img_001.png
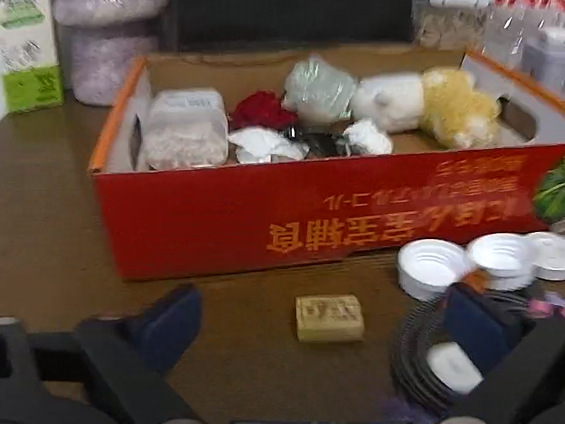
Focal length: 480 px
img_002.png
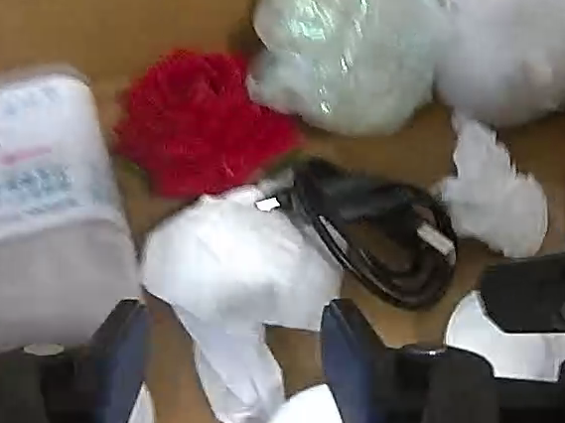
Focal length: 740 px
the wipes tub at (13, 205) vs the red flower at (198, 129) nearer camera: The wipes tub
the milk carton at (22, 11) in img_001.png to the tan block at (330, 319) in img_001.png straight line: 47.2 centimeters
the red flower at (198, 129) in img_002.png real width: 4.3 centimeters
